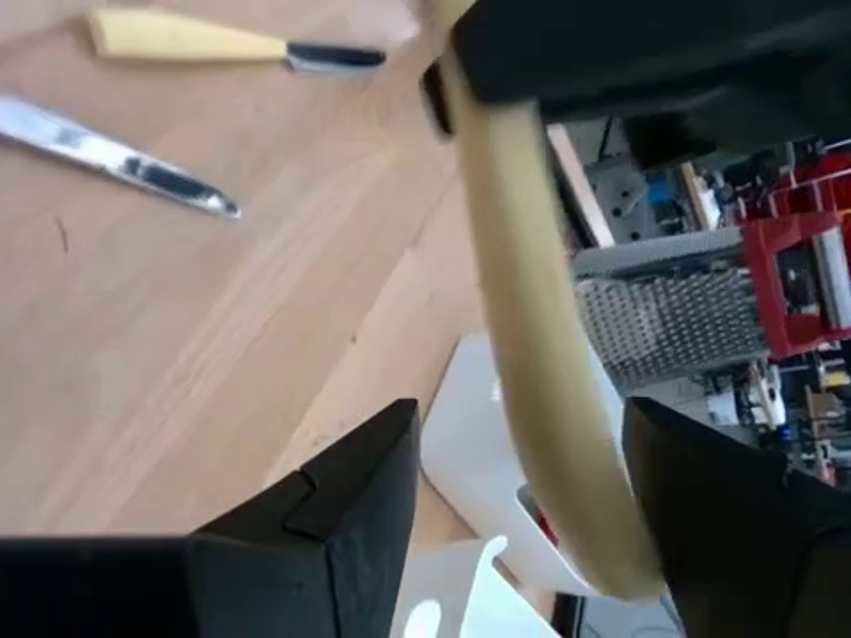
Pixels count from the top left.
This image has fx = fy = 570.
1. In standard pixel coordinates, does the pale cream handle at <554, 401> have a smaller x-coordinate than the pale yellow handle at <139, 34>?
No
2. Once the picture is rotated 180 degrees, which would have the larger top-origin y pixel value, the pale yellow handle at <139, 34> or the pale cream handle at <554, 401>?
The pale yellow handle
3. Answer true or false: the pale cream handle at <554, 401> is to the right of the pale yellow handle at <139, 34>.
True
